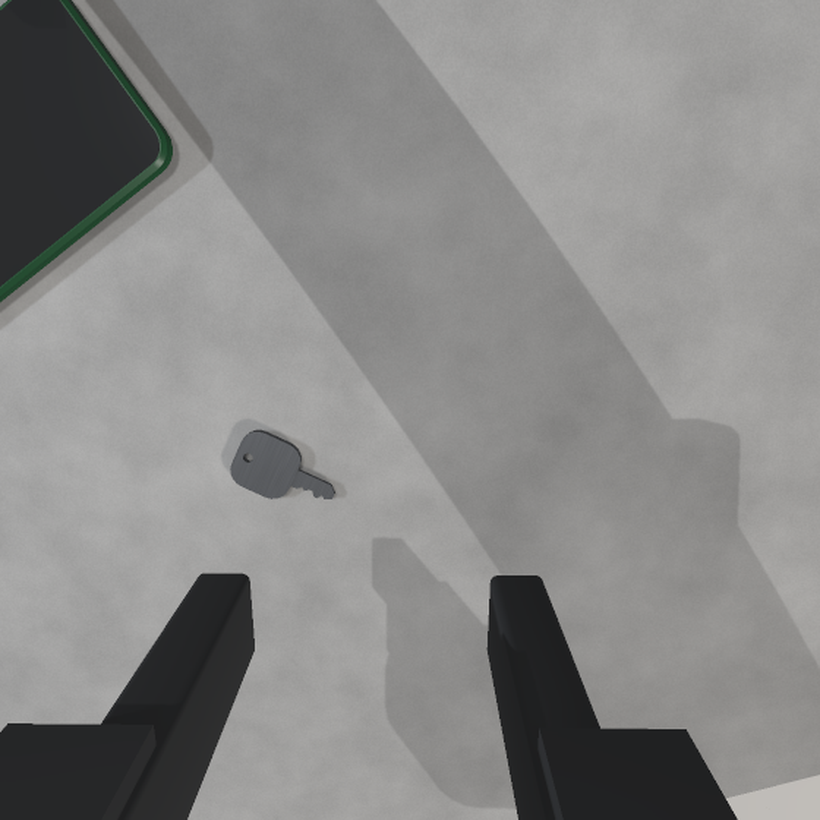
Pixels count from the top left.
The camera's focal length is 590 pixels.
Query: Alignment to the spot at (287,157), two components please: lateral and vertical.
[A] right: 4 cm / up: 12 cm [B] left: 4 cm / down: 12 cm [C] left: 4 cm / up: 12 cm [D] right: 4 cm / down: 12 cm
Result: C
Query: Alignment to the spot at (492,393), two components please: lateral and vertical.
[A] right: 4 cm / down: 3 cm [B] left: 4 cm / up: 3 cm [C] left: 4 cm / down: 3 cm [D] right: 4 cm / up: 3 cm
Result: D
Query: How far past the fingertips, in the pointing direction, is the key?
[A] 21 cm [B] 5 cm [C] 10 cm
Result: C
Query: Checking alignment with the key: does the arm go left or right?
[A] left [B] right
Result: A
